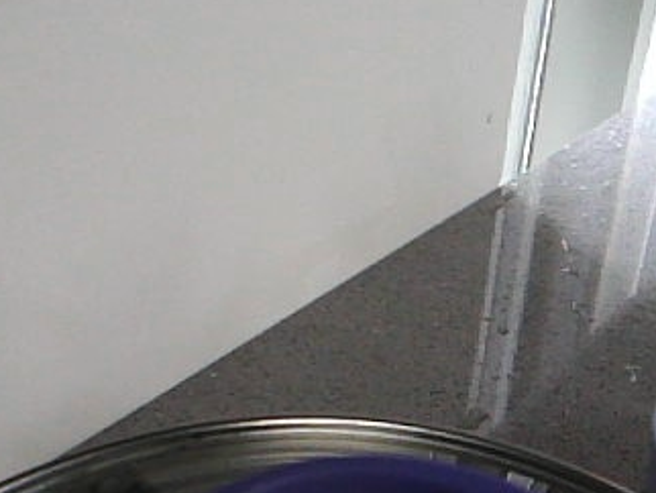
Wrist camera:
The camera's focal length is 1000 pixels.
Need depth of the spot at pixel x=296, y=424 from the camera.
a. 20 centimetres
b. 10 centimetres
a. 20 centimetres

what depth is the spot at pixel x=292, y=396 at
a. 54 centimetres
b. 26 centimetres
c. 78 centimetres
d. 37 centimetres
a. 54 centimetres

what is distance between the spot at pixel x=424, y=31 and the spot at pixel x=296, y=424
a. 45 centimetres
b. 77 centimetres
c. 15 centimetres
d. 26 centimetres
a. 45 centimetres

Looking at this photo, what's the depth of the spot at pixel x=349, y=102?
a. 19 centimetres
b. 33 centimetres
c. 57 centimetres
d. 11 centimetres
c. 57 centimetres

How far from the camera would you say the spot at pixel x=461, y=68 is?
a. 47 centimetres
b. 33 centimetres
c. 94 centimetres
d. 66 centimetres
d. 66 centimetres

